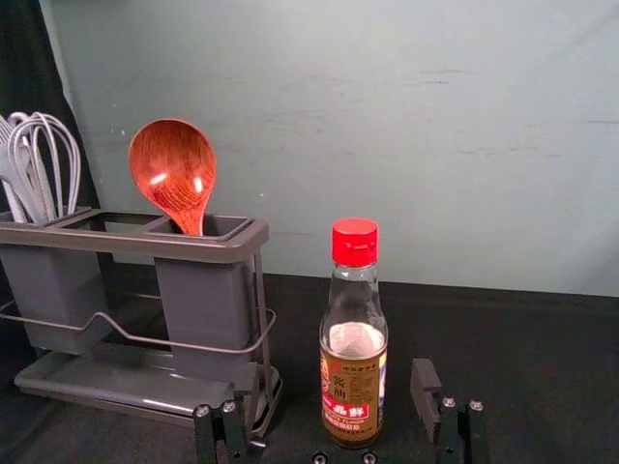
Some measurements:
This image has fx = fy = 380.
Question: Not the length, the width: how wide is the brown wooden spoon at x=173, y=170, in millimeters? No need to be exact.
Answer: Side to side, the width of the brown wooden spoon at x=173, y=170 is about 61 millimeters.

Question: Depth reading at the grey plastic holder at x=190, y=247, in millimeters? No need to be exact.
Answer: Measured from the camera, the grey plastic holder at x=190, y=247 is 242 millimeters away.

Question: I need the actual distance from the brown wooden spoon at x=173, y=170 to the grey plastic holder at x=190, y=247, not the on-screen one. Measure in millimeters. No need to be exact.
Answer: The 3D distance between the brown wooden spoon at x=173, y=170 and the grey plastic holder at x=190, y=247 comes to 75 millimeters.

